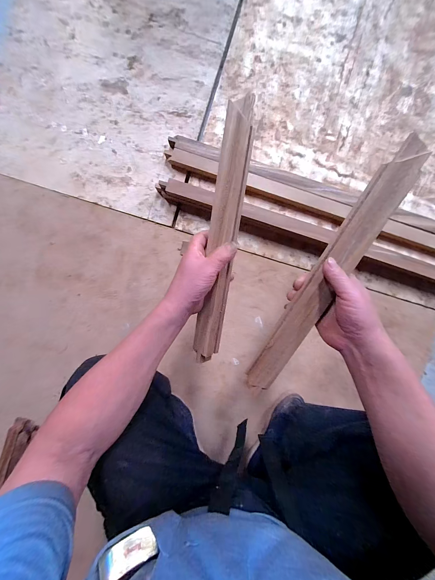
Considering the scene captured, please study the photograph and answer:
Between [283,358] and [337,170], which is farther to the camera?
[337,170]

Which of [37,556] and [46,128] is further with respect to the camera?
[46,128]

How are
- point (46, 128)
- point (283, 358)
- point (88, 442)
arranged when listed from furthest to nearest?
point (46, 128) → point (283, 358) → point (88, 442)

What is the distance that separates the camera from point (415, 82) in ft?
2.052

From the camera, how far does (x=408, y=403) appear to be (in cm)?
24.5

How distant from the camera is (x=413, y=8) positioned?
0.619m

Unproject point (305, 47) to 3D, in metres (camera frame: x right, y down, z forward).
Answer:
(0.251, -0.689, 0.622)

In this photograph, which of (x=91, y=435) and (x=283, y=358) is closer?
(x=91, y=435)

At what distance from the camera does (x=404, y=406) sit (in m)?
0.246

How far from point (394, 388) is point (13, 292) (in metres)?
0.885

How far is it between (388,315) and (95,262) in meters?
0.869

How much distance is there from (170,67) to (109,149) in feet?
0.951

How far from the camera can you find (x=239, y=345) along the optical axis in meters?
0.664

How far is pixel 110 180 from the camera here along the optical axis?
0.628 m

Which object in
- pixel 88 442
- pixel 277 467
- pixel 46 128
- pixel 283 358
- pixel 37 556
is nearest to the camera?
pixel 37 556

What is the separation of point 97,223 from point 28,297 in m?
0.293

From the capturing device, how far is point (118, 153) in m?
0.624

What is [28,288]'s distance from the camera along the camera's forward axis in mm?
629

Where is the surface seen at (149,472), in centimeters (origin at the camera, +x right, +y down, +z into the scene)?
(-10.6, 28.4, 34.1)

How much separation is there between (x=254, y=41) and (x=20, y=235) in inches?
33.51

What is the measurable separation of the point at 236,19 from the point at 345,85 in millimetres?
357

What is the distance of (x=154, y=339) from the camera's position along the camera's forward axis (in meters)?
0.297

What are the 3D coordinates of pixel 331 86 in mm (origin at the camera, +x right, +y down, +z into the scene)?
(328, -583, 627)
